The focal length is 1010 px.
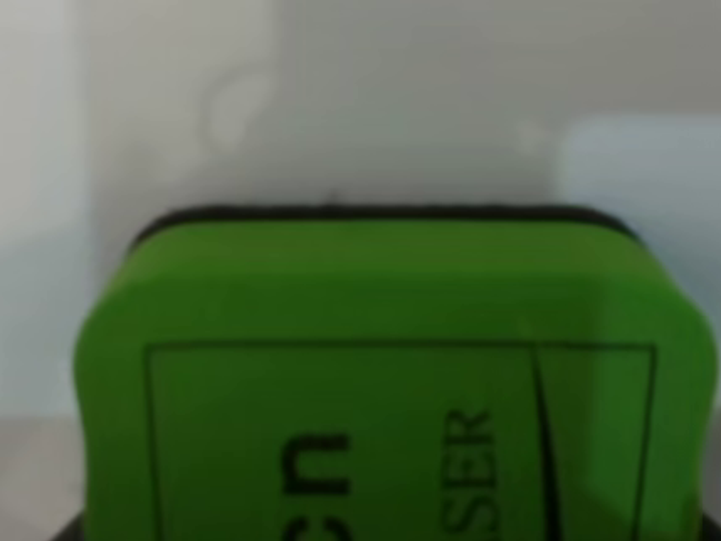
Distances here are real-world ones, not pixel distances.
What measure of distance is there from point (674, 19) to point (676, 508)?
4.5cm

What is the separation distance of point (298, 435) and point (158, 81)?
3.7 centimetres

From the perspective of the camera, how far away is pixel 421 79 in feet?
0.321

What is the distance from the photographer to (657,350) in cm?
8.8

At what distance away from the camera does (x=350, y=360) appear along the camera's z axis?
0.088 m

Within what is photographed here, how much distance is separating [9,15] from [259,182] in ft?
0.092

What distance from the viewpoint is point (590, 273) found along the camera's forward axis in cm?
8.7

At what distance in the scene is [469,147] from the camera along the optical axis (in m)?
0.100

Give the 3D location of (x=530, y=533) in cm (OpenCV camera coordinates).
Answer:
(1.6, 2.4, 9.3)

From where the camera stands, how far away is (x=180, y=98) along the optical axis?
99 mm

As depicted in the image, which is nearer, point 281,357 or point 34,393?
point 281,357

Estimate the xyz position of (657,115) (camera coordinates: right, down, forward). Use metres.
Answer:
(0.029, -0.015, 0.099)

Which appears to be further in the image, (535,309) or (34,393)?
(34,393)

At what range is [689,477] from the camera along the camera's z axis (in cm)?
9.2

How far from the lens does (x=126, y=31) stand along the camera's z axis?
0.097 metres
